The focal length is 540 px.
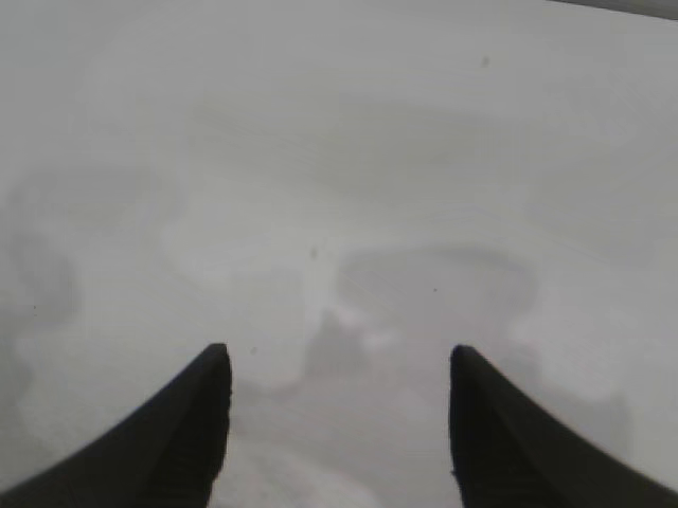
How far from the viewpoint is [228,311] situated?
244 mm

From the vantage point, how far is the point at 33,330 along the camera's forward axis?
0.258 m

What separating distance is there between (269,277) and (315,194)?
43 mm

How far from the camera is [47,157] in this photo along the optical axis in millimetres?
276

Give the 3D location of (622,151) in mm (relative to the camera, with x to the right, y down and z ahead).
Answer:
(118, -38, 230)

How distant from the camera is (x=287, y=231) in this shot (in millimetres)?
247

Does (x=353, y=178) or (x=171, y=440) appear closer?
(x=171, y=440)

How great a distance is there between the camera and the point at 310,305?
238mm

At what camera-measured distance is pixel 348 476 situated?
223 mm

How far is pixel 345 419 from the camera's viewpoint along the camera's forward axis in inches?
8.94

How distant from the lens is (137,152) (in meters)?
0.268

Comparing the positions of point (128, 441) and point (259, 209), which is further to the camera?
point (259, 209)

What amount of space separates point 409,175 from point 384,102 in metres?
0.038

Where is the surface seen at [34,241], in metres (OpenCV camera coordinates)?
(-0.150, 0.000, 0.267)

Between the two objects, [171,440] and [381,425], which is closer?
[171,440]

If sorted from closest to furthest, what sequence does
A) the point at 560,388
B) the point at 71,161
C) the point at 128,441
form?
the point at 128,441
the point at 560,388
the point at 71,161

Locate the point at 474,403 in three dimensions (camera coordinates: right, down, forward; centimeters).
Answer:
(2.5, 3.0, 10.3)

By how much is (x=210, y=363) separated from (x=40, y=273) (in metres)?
0.195

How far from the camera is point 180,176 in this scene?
0.858ft

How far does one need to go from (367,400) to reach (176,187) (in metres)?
0.133

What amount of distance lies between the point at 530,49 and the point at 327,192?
111 millimetres

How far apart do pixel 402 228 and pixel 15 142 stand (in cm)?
20.3

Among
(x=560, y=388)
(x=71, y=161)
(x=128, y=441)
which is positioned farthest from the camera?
(x=71, y=161)
